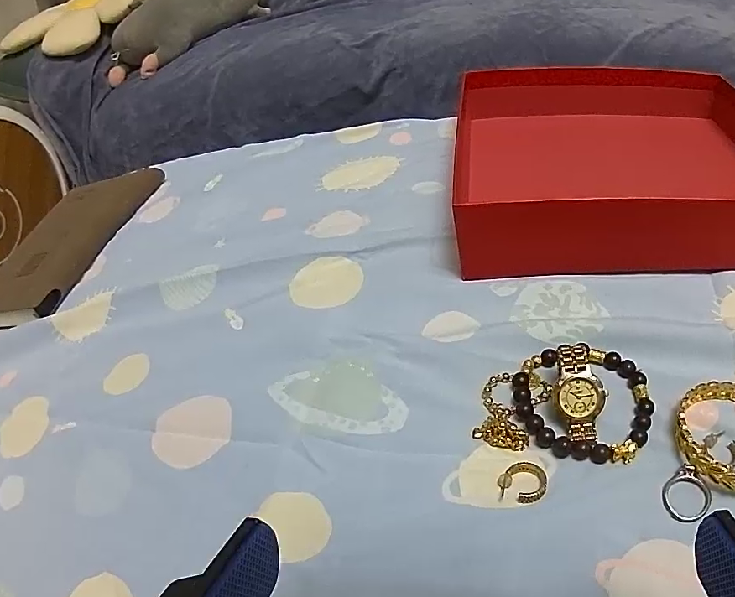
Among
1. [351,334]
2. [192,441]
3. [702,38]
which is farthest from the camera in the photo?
[702,38]

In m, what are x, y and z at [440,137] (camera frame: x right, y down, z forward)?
(0.058, -0.140, 0.435)

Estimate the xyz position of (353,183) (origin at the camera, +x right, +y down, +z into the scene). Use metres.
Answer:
(-0.013, -0.089, 0.399)

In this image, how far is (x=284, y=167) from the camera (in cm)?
44.8

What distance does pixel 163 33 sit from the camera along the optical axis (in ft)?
3.299

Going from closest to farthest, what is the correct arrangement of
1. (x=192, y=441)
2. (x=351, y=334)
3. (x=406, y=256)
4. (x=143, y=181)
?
1. (x=192, y=441)
2. (x=351, y=334)
3. (x=406, y=256)
4. (x=143, y=181)

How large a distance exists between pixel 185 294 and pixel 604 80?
1.250 ft

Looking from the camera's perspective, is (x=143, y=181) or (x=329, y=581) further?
(x=143, y=181)

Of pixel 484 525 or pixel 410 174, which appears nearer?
pixel 484 525

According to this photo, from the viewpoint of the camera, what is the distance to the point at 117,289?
0.367 meters

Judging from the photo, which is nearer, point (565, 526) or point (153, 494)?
point (565, 526)

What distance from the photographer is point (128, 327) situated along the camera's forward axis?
0.329 meters

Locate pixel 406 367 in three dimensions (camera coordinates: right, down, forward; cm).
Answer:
(1.8, 3.3, 24.4)

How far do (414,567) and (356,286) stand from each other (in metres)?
0.168

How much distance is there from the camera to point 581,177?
34.6 centimetres

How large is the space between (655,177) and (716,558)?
0.324m

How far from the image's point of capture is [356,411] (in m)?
0.232

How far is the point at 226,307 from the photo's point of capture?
1.033 ft

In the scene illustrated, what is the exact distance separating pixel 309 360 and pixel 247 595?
0.572 ft

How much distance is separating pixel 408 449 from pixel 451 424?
0.022m

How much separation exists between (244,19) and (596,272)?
1.220 metres

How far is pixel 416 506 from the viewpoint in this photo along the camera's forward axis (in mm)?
190

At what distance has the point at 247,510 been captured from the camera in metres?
0.206
